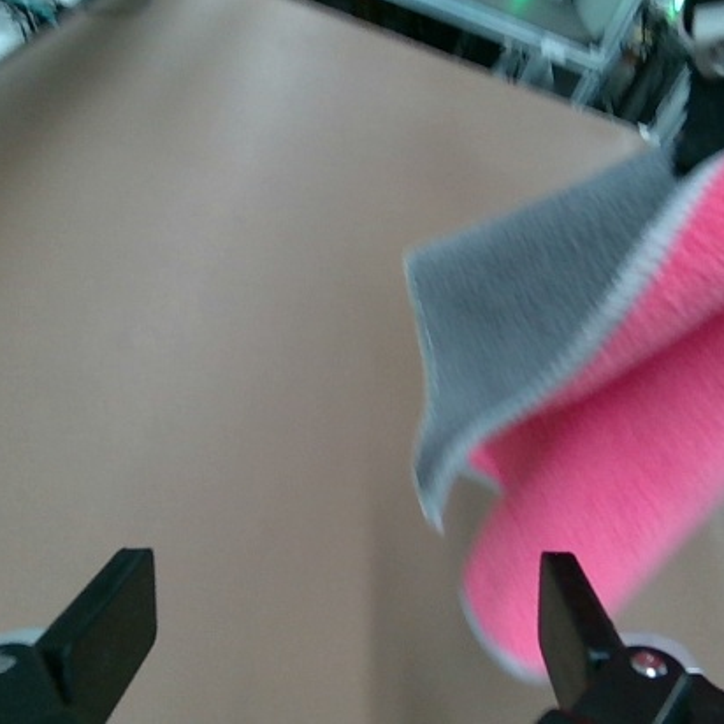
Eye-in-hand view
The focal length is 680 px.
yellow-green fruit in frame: N.
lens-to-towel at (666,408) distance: 251 mm.
